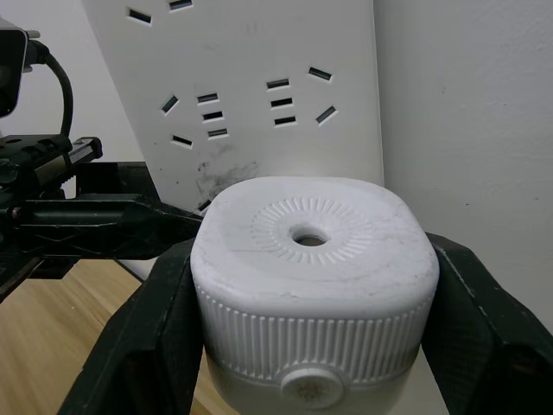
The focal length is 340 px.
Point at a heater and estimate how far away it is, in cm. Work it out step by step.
Position in the image: (313, 277)
Edge pixels: (196, 292), (434, 292)
Size in pixels = 434 − 196 = 238 px
Actual size ≈ 4.9 cm
Distance from the camera = focal length × actual size / size in pixels = 340 × 4.9 / 238 = 7.0 cm
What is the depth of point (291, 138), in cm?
11.1
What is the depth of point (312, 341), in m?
0.064
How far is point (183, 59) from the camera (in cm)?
9.9
